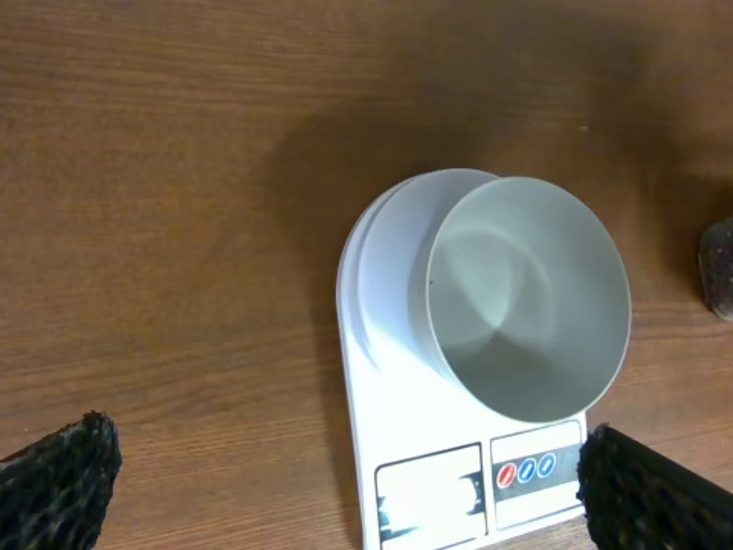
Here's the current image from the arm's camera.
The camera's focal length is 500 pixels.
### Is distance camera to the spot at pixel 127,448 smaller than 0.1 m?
no

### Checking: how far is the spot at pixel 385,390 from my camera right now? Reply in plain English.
Seen from the camera, the spot at pixel 385,390 lies at a depth of 0.272 m.

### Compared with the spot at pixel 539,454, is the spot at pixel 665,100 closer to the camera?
no

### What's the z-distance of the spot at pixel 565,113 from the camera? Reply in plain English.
From the look of it, the spot at pixel 565,113 is 0.381 m from the camera.

